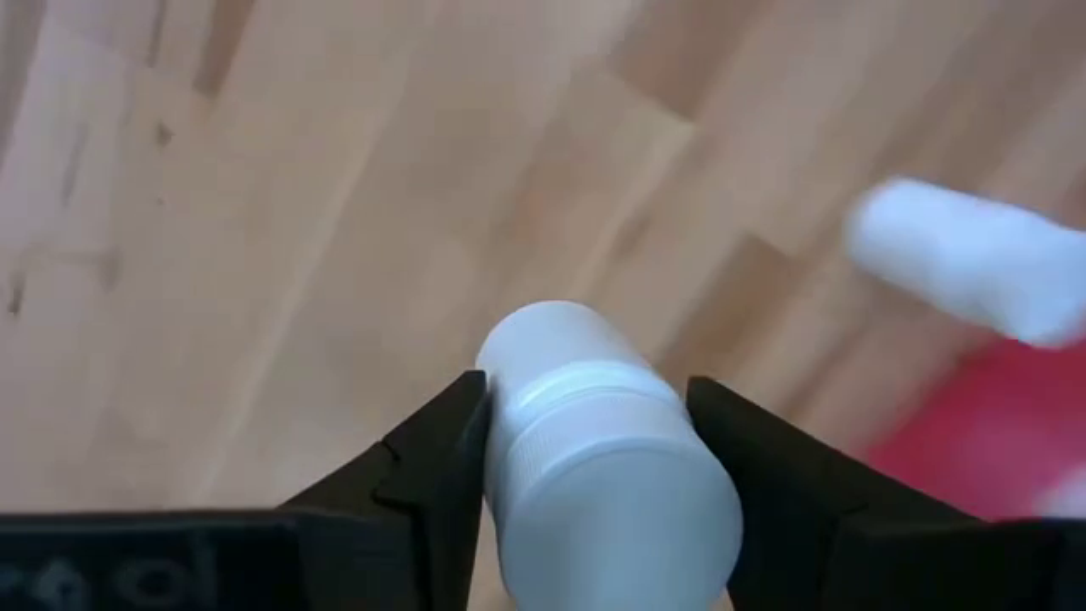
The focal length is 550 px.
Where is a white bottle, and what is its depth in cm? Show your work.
Pixel: (974, 253)
Edge pixels: (953, 312), (997, 202)
Size in the image = √((997 - 953)² + (312 - 202)²) = 118 px
Physical size ≈ 3.8 cm
Depth = focal length × physical size / size in the image = 550 × 3.8 / 118 = 17.7 cm
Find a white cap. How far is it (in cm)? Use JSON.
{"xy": [613, 499], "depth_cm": 7.2}
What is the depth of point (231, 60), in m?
0.156
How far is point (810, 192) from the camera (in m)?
0.209
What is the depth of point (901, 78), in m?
0.197
